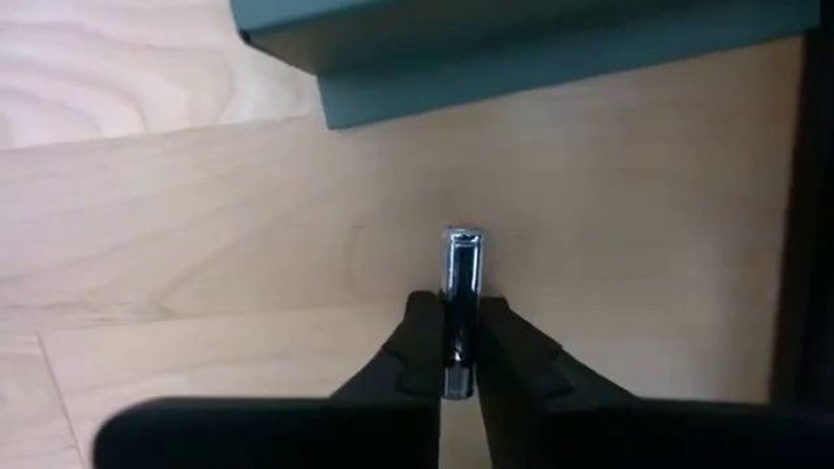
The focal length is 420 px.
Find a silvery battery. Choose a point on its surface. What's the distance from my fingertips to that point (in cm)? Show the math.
Where the fingertips would meet: at (460, 309), depth ~ 10.9 cm
Silvery battery: at (461, 266), depth ~ 9.2 cm
Ahead = object depth - fingertip depth = 9.2 - 10.9 = -1.7 cm
Right of the fingertips ~ -0.1 cm
Down from the fingertips ~ -1.2 cm
Straight-line distance = sqrt(ahead**2 + right**2 + down**2) = sqrt((-1.7)**2 + (-0.1)**2 + (-1.2)**2) = 2.1 cm
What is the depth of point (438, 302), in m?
0.098
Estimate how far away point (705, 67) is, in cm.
8.6
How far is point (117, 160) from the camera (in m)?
0.091
